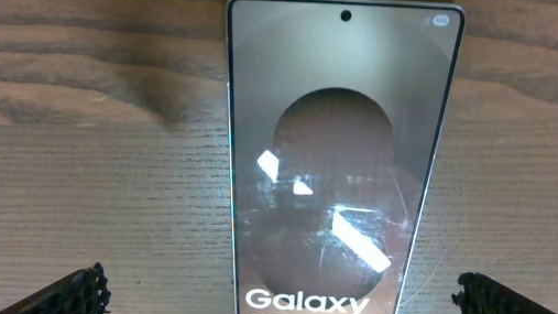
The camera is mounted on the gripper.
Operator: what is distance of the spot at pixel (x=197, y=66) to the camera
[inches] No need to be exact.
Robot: 5 inches.
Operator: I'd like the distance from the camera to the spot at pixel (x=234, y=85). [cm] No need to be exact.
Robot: 12 centimetres.
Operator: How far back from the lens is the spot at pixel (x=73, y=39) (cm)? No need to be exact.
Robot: 13 centimetres.
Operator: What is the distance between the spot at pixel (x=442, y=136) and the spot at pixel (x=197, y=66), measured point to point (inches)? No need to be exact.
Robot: 4 inches.
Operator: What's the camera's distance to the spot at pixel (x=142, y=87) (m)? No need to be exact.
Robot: 0.13 metres.
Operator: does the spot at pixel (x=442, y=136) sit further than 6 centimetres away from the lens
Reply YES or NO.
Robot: YES.
